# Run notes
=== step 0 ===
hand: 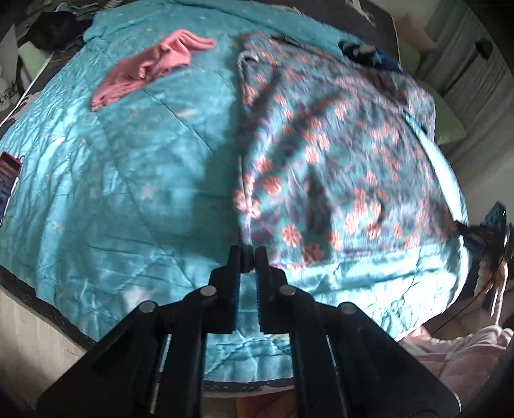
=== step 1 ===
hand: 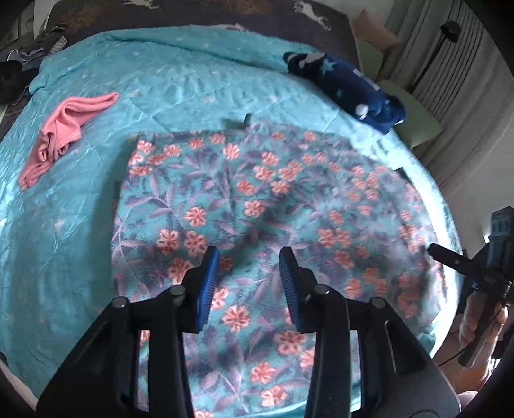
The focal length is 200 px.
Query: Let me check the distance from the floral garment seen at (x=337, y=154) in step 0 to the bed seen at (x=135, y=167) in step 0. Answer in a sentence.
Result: They're about 8.3 inches apart.
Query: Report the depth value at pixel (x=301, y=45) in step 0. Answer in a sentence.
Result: I'd estimate 14.1 inches.
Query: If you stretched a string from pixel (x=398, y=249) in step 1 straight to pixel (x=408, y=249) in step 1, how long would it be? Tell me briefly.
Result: Looks like 0.9 inches.
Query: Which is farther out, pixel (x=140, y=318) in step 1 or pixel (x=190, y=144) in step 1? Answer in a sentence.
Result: I think pixel (x=190, y=144) in step 1.
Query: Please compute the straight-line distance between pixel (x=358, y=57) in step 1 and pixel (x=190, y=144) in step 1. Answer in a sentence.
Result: My estimate is 49.8 inches.
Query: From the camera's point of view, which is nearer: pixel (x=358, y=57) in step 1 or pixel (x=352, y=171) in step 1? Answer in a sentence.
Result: It's pixel (x=352, y=171) in step 1.
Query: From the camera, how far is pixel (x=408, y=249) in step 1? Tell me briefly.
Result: Roughly 7.1 inches from the viewpoint.
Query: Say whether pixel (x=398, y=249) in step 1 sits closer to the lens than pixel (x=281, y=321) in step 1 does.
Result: No.
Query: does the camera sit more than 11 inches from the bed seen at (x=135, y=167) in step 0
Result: No.
